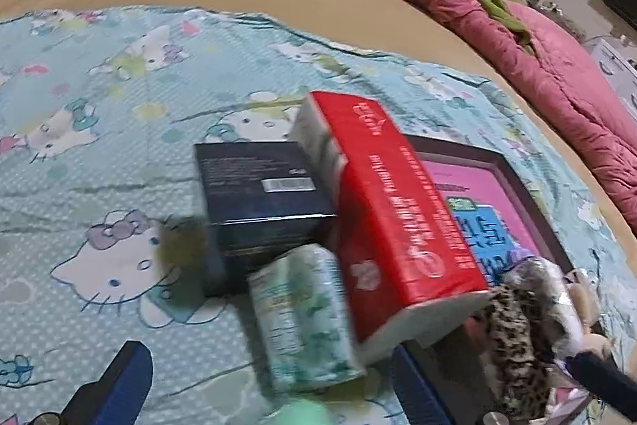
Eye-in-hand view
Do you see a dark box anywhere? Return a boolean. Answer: True
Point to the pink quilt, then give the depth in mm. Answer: (575, 82), 687 mm
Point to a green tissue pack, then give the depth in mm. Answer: (305, 316), 200 mm
